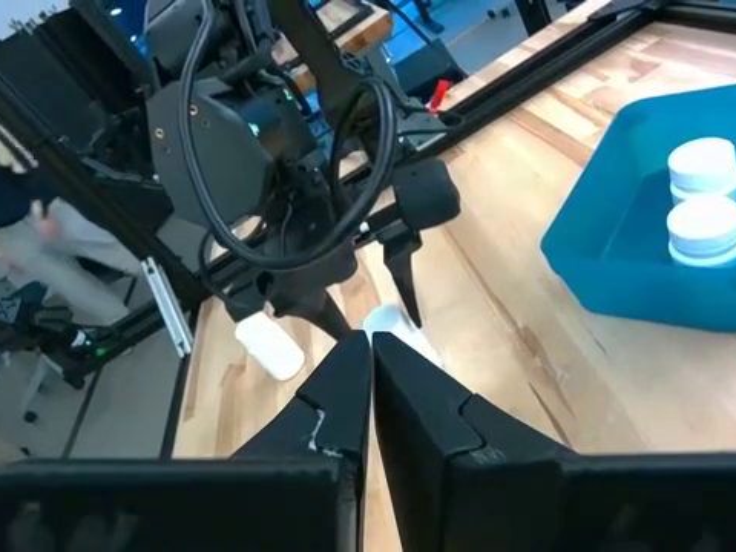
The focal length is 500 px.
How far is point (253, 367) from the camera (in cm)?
57.2
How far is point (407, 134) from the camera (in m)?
0.67
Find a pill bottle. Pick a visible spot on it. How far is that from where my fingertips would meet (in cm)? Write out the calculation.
Where the fingertips would meet: pixel (379, 357), depth ≈ 10.9 cm
Pill bottle: pixel (275, 350), depth ≈ 50.6 cm
Ahead = object depth - fingertip depth = 50.6 - 10.9 = 39.7 cm
Right of the fingertips ≈ -6.7 cm
Down from the fingertips ≈ 6.0 cm
Straight-line distance = sqrt(ahead^2 + right^2 + down^2) = sqrt(39.7^2 + (-6.7)^2 + 6.0^2) = 40.7 cm
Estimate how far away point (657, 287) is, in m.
0.31
